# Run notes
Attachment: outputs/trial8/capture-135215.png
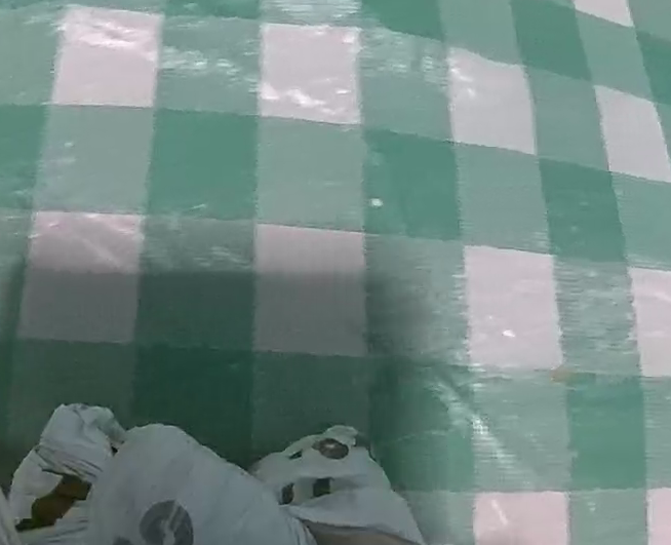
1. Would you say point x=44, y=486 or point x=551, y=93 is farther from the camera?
Point x=551, y=93
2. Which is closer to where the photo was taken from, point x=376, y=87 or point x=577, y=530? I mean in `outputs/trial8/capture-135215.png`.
Point x=577, y=530
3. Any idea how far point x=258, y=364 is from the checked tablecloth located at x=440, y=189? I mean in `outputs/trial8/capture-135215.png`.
0.075 meters
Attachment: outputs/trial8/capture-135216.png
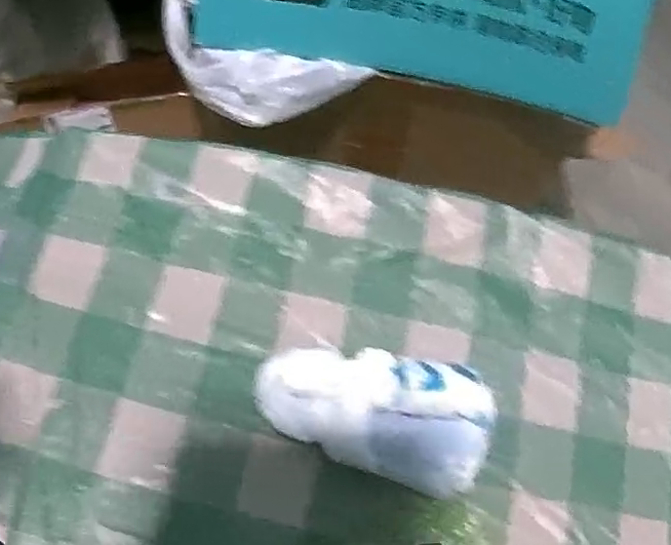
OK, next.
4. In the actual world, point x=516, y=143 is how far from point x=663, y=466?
0.336 meters
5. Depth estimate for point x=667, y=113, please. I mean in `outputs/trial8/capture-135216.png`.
1.042 meters
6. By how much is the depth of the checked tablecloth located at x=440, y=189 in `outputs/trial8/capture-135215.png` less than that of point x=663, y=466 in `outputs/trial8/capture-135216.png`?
0.093 meters
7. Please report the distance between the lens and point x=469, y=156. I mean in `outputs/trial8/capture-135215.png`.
0.191 meters
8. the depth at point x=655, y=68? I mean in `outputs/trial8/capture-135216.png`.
1.126 meters
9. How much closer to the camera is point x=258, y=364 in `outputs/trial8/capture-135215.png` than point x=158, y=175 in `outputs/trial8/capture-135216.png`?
0.155 meters
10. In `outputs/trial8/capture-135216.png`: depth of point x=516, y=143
0.544 meters
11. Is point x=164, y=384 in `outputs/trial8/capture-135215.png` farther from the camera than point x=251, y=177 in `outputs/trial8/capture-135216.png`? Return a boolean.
False
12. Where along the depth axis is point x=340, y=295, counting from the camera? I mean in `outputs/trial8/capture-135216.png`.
0.299 meters
